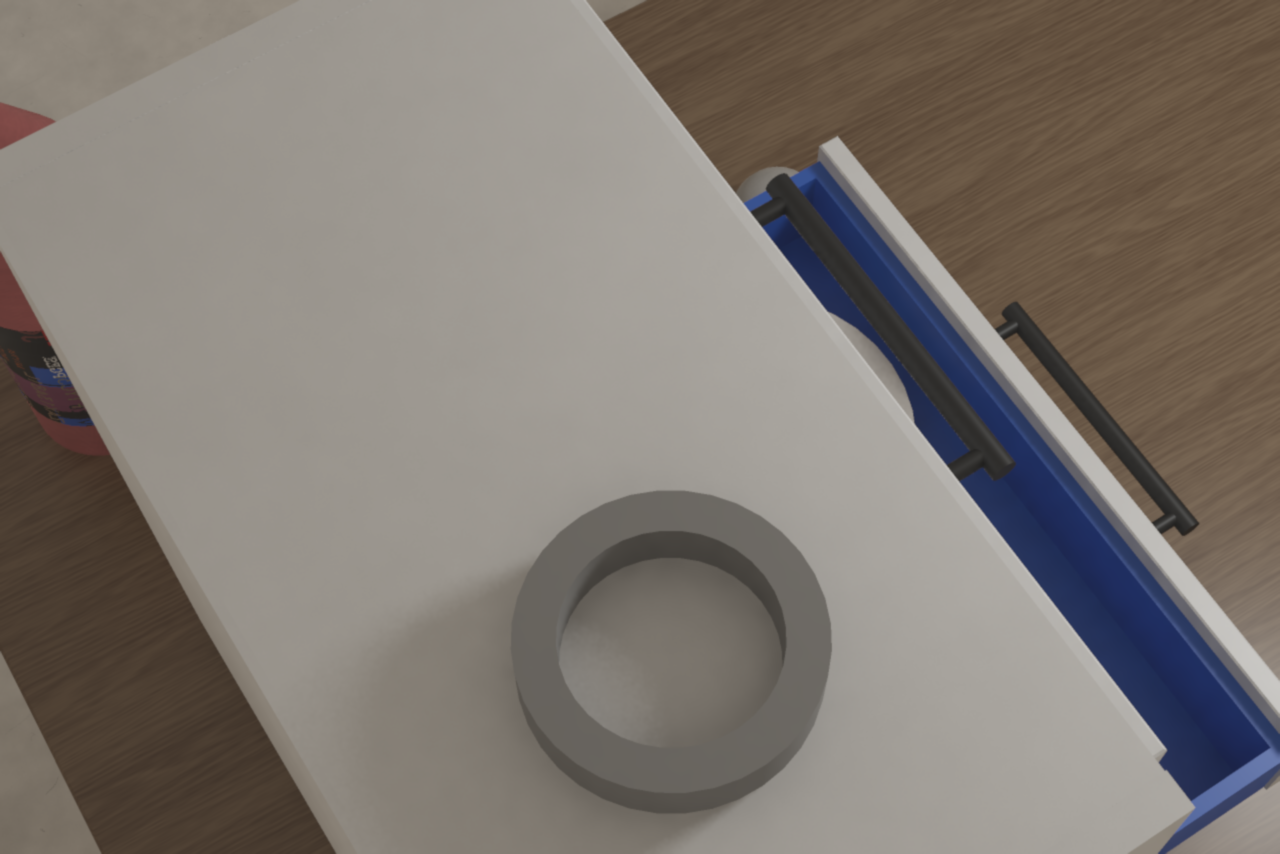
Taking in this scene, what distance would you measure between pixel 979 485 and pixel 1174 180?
323 millimetres

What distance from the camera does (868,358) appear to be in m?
1.15

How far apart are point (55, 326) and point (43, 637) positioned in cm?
48.3

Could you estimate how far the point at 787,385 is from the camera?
2.510ft

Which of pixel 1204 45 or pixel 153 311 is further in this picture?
pixel 1204 45

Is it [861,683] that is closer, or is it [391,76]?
[861,683]

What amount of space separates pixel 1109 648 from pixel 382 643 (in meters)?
0.50

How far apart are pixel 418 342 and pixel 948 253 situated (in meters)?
0.62

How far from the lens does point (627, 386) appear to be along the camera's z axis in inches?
30.13

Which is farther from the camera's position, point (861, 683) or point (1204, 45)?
point (1204, 45)

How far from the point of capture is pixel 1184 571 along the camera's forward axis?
103.9cm

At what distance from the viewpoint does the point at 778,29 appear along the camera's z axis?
1.40m

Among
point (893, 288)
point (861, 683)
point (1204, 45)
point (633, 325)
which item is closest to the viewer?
point (861, 683)

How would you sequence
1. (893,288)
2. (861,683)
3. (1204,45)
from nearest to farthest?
(861,683) < (893,288) < (1204,45)

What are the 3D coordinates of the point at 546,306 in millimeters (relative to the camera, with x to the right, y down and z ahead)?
(-34, -44, 780)

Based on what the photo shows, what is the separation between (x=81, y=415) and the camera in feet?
3.99

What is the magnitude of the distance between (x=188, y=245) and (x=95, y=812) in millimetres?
489

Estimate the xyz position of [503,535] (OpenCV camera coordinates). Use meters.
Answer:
(-0.048, 0.038, 0.740)

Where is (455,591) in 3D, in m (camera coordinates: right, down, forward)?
(-0.064, 0.057, 0.731)

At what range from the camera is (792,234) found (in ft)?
3.92

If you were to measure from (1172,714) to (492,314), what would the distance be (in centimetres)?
48.1

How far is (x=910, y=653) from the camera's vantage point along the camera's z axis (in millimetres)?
720

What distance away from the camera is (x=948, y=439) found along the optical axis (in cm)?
114.8
